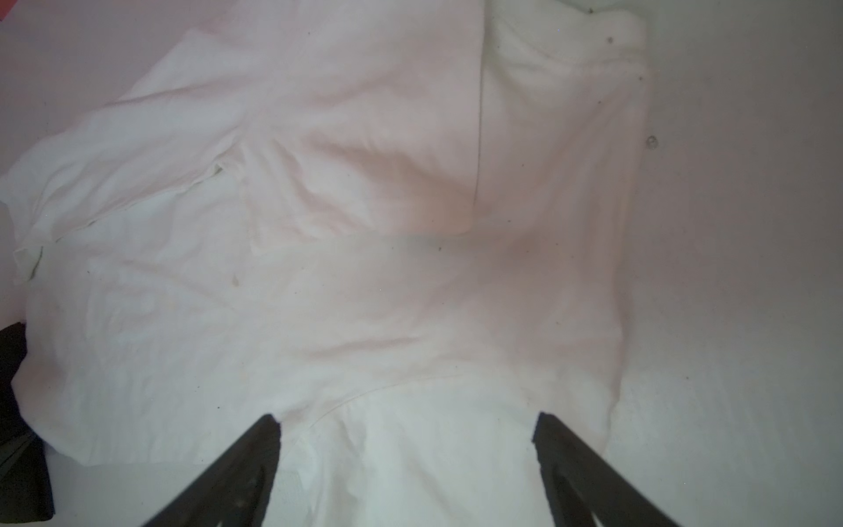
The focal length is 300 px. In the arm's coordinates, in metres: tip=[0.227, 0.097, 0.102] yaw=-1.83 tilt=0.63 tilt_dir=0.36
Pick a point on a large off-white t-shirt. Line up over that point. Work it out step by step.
Large off-white t-shirt: at (365, 273)
Where the gripper would land: (459, 357)
Gap right in the image ≈ -0.063 m
Gap up in the image ≈ 0.047 m
Image right, in the arm's axes = (cos(yaw), sin(yaw)) = (cos(-1.83), sin(-1.83)) = (-0.256, -0.967)
Image up, in the arm's axes = (-sin(yaw), cos(yaw)) = (0.967, -0.256)
Move = gap right × image right + gap up × image up = -0.063 × (-0.256, -0.967) + 0.047 × (0.967, -0.256) = (0.062, 0.049) m
Goal = tip + move = (0.227, 0.097) + (0.062, 0.049) = (0.289, 0.146) m
Distance to move = √(0.062² + 0.049²) = 0.079 m
Lined up before moving (within 0.02 m)? 0.079 ≥ 0.02, so no
